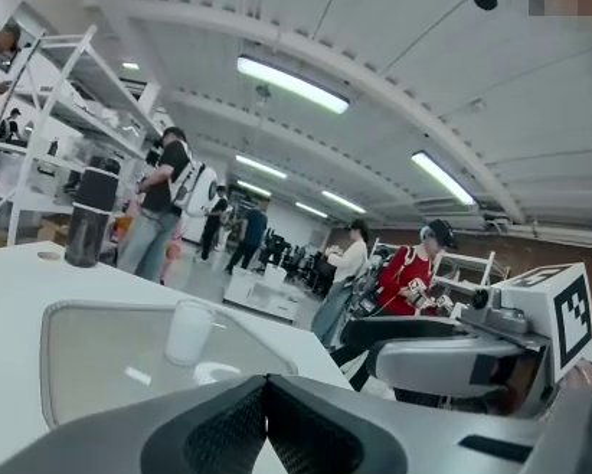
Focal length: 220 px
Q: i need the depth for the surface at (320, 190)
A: about 503 centimetres
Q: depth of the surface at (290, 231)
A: about 501 centimetres
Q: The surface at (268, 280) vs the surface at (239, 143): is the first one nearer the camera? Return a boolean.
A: true
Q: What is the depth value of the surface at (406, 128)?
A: about 261 centimetres
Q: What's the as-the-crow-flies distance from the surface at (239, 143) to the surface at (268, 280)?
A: about 352 centimetres
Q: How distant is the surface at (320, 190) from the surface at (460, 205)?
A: about 284 centimetres
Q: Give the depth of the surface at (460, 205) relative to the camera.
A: about 349 centimetres
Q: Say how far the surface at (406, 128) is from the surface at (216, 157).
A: about 395 centimetres
